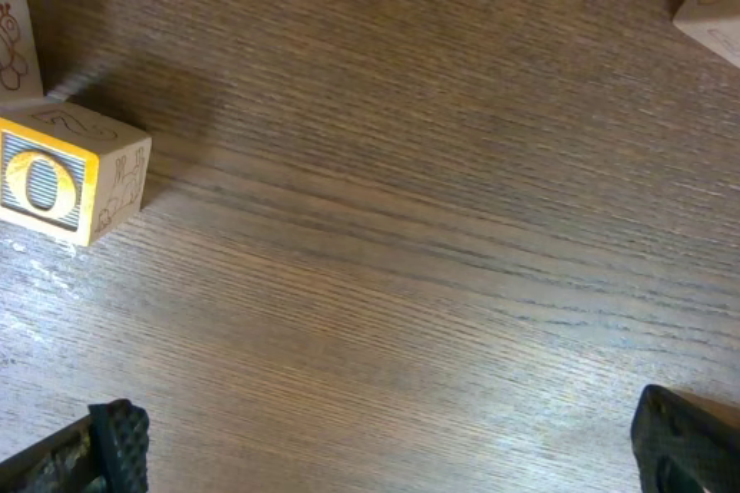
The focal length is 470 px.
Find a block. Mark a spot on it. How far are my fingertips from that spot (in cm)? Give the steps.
Where the fingertips would meet: at (371, 424), depth ~ 9.5 cm
Block: at (65, 155), depth ~ 12.4 cm
Forward = object depth - fingertip depth = 12.4 - 9.5 = 2.9 cm
Right of the fingertips ~ -8.3 cm
Down from the fingertips ~ -6.2 cm
Total distance = sqrt(forward**2 + right**2 + down**2) = sqrt(2.9**2 + (-8.3)**2 + (-6.2)**2) = 10.8 cm
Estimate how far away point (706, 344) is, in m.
0.174
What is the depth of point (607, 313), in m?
0.170
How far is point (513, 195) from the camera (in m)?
0.153
